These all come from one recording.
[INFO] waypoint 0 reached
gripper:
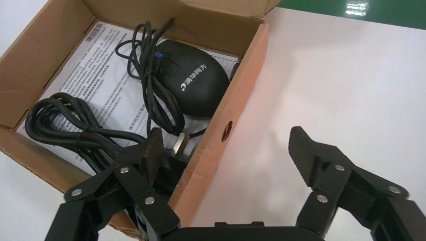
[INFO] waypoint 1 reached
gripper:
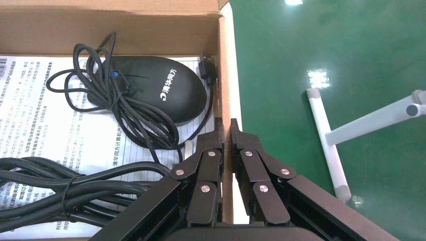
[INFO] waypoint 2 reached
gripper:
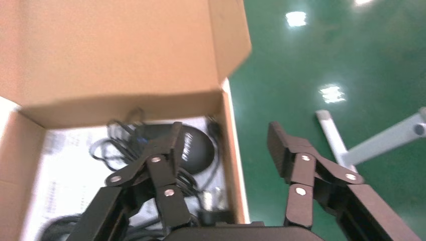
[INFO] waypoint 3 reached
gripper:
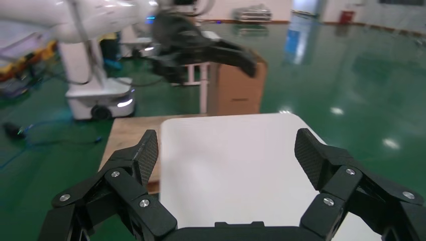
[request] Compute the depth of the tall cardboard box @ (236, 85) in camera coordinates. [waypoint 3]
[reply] ~125.2 cm.
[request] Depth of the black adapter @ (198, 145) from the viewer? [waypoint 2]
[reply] ~26.9 cm.
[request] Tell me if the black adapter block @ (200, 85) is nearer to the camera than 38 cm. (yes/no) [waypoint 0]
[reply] Yes.
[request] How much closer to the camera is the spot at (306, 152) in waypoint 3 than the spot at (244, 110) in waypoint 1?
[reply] 35.7 cm.
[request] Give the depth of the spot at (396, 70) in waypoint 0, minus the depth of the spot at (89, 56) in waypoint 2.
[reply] -5.8 cm.
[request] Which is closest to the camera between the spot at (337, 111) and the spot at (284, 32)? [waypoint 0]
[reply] The spot at (337, 111).
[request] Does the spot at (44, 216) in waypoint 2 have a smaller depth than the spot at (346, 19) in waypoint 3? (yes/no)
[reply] Yes.
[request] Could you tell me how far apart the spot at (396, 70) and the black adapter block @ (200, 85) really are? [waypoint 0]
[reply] ~17.4 cm.
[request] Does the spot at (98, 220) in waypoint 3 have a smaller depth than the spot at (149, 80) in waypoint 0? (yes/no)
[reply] Yes.
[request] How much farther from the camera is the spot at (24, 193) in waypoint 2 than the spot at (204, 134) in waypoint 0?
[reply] 9.4 cm.
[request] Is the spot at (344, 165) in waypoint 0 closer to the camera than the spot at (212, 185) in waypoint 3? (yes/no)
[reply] Yes.
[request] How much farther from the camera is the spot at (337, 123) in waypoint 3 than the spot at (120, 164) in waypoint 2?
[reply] 194.4 cm.
